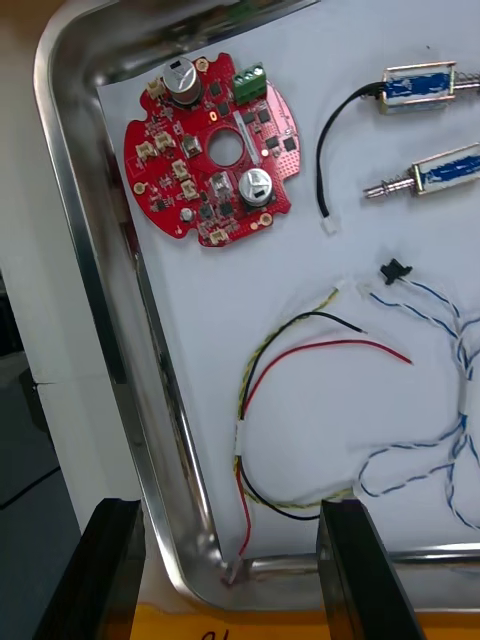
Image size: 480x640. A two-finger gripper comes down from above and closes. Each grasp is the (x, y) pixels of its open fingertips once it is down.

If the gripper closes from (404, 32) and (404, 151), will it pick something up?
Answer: Yes

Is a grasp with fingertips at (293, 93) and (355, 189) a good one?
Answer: No

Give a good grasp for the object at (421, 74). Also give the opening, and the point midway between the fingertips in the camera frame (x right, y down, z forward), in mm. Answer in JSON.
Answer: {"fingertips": [[397, 50], [398, 138]], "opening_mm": 38, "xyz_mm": [78, -105, 183]}

